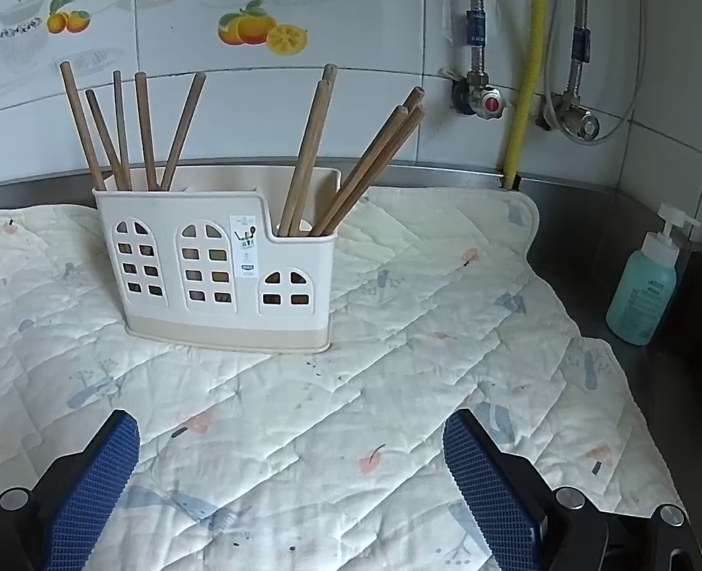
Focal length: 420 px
What's the z-distance of pixel (x=84, y=386) from the camera (inches)? Reply in plain English.

Estimated at 11.0 inches.

Which is closest to the camera between pixel (x=412, y=194) and pixel (x=307, y=322)? Reply in plain English.

Pixel (x=307, y=322).

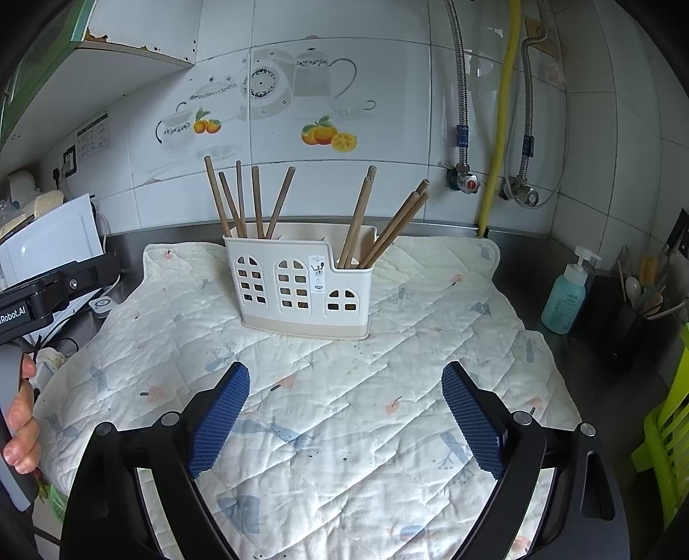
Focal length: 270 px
What's the z-distance of pixel (x=352, y=282) from the camera (inches)? Reply in plain English.

Estimated at 12.6 inches.

Which is closest to the camera between pixel (x=432, y=387) and pixel (x=177, y=133)? Reply in plain English.

Pixel (x=432, y=387).

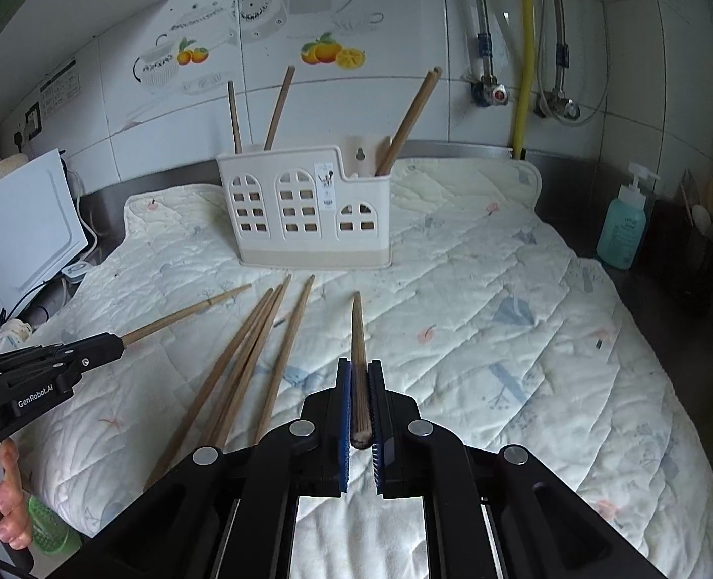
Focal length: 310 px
What's the z-distance of pixel (x=533, y=390) from the camera (inches)? Reply in plain English.

Estimated at 8.0 inches.

Which is closest to the camera between pixel (x=282, y=491) and pixel (x=210, y=384)? Reply in plain English.

Pixel (x=282, y=491).

